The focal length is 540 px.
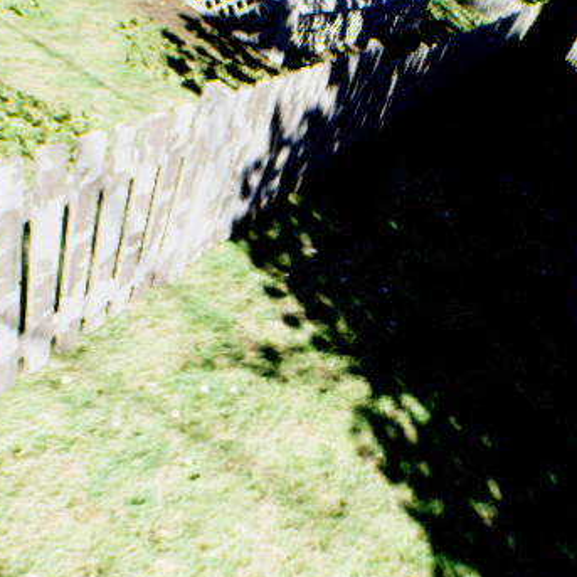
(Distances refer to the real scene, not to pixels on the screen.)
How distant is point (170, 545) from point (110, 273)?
6.82ft

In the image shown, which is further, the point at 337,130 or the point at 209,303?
the point at 337,130

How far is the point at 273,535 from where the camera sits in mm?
3907

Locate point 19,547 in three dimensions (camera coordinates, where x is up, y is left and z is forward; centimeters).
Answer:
(-161, 164, 335)

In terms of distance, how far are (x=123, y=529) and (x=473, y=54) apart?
1603 cm

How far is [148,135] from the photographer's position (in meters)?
3.81

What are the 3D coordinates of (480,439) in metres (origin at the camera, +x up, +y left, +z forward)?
(-1.64, -2.07, 5.45)

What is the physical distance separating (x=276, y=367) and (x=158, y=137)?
232cm

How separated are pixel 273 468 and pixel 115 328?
1849mm

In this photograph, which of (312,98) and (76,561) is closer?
(76,561)

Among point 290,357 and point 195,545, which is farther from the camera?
point 290,357

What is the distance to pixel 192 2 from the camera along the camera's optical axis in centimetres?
1138

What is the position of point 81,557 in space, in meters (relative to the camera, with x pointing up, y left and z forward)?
(-1.73, 1.31, 3.41)

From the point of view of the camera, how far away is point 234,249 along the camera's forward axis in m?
6.36

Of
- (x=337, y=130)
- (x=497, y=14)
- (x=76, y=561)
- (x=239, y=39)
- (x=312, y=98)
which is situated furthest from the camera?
(x=497, y=14)

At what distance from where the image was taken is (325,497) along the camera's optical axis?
4.30m

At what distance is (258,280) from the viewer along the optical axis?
6105 mm

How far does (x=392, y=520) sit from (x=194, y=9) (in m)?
10.6

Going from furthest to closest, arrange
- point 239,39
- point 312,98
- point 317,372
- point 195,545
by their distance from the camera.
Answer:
point 239,39
point 312,98
point 317,372
point 195,545

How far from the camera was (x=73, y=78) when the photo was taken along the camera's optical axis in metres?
7.81

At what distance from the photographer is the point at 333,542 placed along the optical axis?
4018 mm

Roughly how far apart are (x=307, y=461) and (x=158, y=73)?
6.72m

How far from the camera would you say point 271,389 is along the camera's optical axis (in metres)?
4.99
